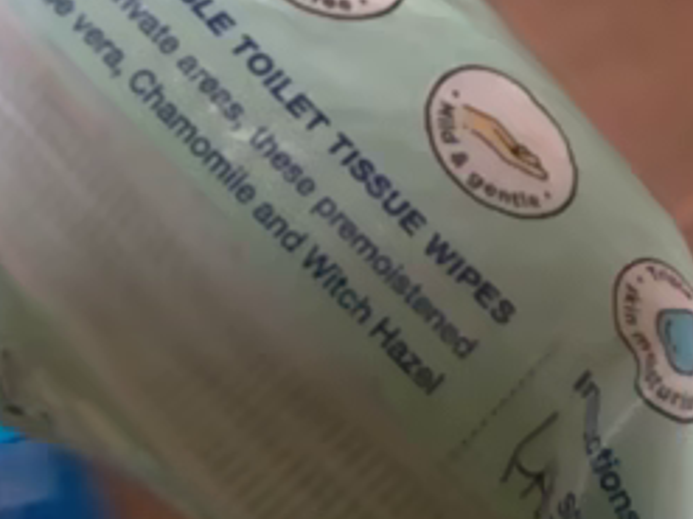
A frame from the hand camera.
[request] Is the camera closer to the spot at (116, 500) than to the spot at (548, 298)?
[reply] no
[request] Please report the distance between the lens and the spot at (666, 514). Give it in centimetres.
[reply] 7.1
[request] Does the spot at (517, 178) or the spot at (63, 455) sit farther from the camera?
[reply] spot at (63, 455)
